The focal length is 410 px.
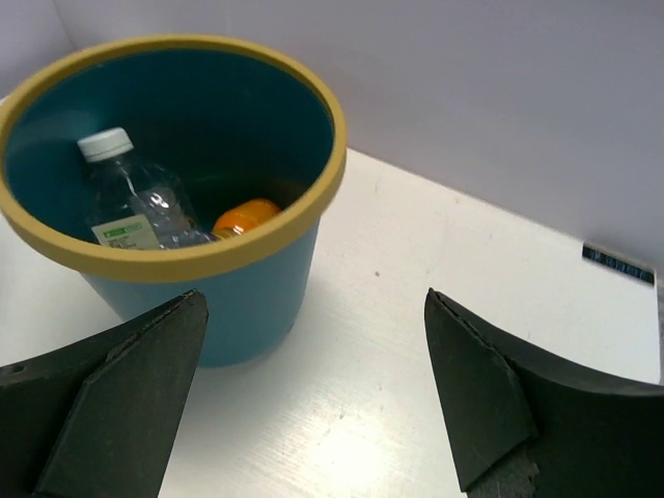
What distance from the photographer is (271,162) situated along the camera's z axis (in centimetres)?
44.7

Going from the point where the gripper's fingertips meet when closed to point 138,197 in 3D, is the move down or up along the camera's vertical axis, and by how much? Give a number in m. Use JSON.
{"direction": "up", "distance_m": 0.068}

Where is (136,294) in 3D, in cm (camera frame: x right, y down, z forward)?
(-13.4, 2.7, 27.6)

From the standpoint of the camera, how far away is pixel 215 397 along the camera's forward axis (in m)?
0.451

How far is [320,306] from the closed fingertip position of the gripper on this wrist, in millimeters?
384

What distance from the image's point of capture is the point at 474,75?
53.2 cm

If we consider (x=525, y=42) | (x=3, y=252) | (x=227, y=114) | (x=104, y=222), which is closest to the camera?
(x=104, y=222)

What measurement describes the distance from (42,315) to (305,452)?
1.159 ft

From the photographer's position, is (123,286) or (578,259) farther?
(578,259)

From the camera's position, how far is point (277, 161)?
1.442 ft

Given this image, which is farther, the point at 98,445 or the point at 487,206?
the point at 487,206

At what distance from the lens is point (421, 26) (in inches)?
20.32

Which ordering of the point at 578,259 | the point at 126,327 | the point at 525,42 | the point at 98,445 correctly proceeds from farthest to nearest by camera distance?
1. the point at 578,259
2. the point at 525,42
3. the point at 126,327
4. the point at 98,445

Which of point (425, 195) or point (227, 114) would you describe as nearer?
point (227, 114)

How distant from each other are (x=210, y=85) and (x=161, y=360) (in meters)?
0.350

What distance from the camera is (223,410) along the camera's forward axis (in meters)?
0.445

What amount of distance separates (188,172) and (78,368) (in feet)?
1.362

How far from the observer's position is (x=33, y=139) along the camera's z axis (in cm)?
30.6

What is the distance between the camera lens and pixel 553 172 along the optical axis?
0.582m

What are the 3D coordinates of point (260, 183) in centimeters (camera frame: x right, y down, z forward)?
(-8.4, -8.5, 47.9)

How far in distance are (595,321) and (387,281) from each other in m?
0.294

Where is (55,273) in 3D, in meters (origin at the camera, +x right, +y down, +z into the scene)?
(-0.356, 0.023, 0.517)

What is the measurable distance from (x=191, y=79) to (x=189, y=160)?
0.302ft

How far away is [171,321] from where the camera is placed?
0.382 feet

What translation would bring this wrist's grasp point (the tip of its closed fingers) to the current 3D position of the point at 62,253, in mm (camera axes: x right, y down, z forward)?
(-146, -17, 79)

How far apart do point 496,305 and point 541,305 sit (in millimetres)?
66

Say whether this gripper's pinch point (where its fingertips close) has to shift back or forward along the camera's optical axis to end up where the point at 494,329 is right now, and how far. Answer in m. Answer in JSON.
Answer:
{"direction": "back", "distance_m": 0.044}
